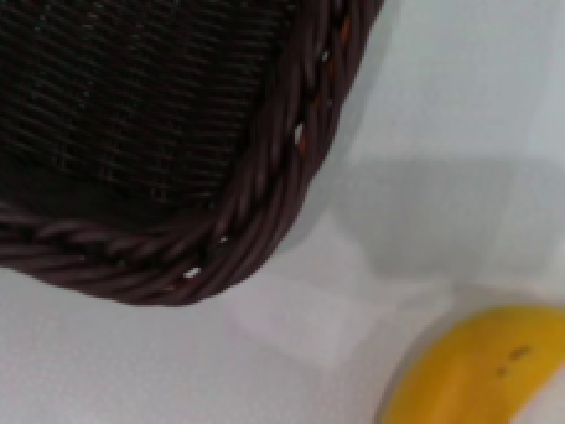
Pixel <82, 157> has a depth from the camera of 265 millimetres.
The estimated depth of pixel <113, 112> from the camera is 270 millimetres.
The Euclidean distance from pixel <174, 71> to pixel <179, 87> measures 9 millimetres.
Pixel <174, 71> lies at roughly 276 millimetres from the camera.
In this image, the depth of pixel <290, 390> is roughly 266 millimetres.
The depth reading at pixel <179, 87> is 275 millimetres.
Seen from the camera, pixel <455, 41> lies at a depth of 293 millimetres.
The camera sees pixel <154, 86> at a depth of 274 millimetres.
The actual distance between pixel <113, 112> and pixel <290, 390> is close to 165 millimetres.
